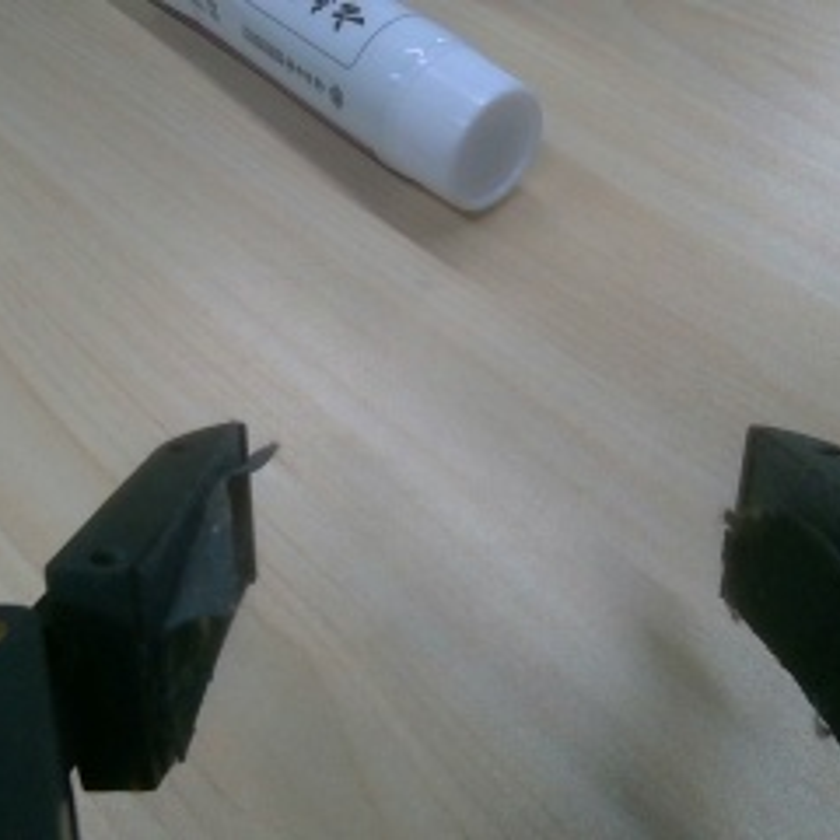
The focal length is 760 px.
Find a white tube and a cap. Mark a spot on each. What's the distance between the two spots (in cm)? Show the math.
White tube: at (376, 64), depth ≈ 15.4 cm
Cap: at (463, 134), depth ≈ 14.8 cm
Difference across the image ≈ 2.4 cm
Depth difference = 15.4 - 14.8 = 0.6 cm
Distance = √(difference across the image² + depth difference²) = √(2.4² + 0.6²) = 2.5 cm
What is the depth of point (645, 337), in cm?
15.4
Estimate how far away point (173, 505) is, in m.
0.07
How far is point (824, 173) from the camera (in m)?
0.17
